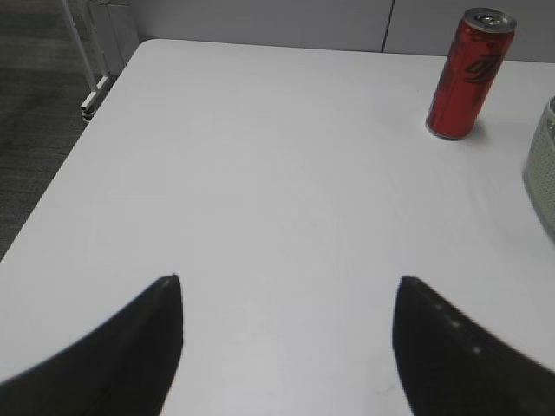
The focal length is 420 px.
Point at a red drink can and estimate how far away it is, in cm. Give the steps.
Pixel: (484, 34)
Opposite edges: (445, 63), (491, 82)
Span in the image = √((491 − 445)² + (82 − 63)²) = 50 px
Actual span ≈ 5.4 cm
Distance = focal length × actual span ÷ span in the image = 420 × 5.4 ÷ 50 = 45.4 cm
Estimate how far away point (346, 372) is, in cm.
34.3
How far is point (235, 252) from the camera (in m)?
0.418
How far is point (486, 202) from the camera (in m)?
0.468
